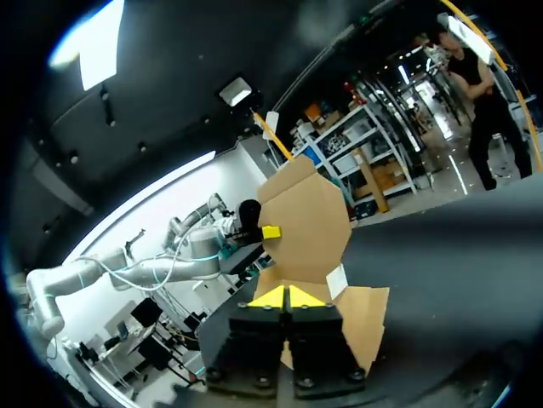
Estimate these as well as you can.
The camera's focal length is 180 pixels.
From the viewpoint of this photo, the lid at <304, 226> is 0.30m away.
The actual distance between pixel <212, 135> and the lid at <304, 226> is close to 3.90m.
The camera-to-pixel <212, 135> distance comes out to 3.60m.
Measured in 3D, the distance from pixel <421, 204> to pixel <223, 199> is 3.32m.
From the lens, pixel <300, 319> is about 0.06m away.
